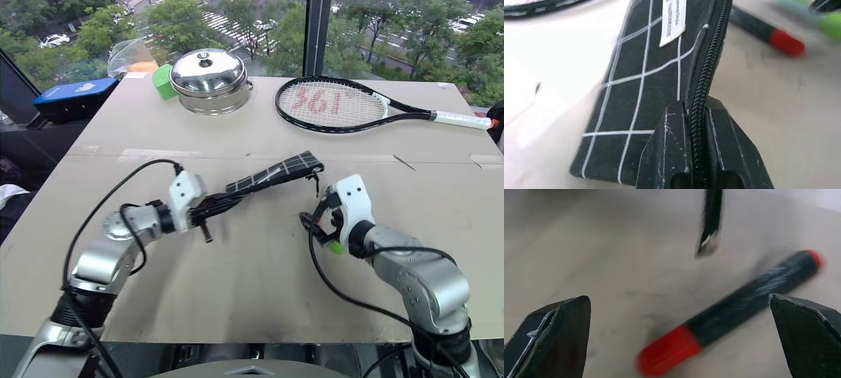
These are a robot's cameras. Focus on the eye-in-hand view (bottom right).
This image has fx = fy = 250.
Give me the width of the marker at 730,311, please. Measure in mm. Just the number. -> 16
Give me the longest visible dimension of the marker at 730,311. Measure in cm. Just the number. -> 12
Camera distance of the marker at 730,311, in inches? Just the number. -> 5
